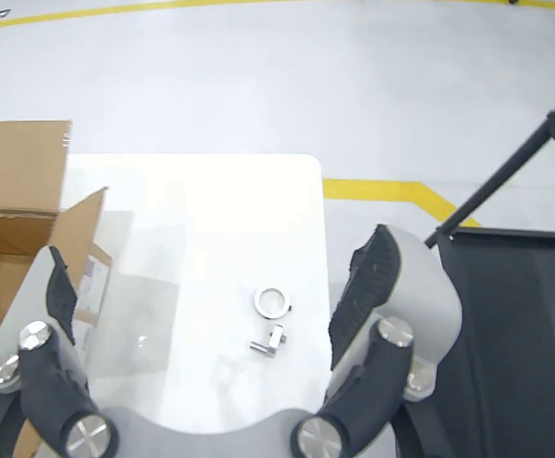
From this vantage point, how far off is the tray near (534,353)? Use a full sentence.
From where the picture was taken, the tray near (534,353) is about 2.1ft away.

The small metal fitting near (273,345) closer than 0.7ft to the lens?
No

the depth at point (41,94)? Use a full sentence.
Seen from the camera, point (41,94) lies at a depth of 4.7ft.

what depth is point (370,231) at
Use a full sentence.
The distance from the camera to point (370,231) is 3.9ft.

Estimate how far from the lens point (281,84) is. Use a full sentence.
The camera sees point (281,84) at a depth of 5.0ft.

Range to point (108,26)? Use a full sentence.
In this image, the depth of point (108,26) is roughly 5.6ft.

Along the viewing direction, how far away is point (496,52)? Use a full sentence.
Seen from the camera, point (496,52) lies at a depth of 5.6ft.

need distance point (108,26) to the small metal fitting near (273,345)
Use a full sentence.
In the real scene, point (108,26) and the small metal fitting near (273,345) are separated by 7.2ft, point to point.

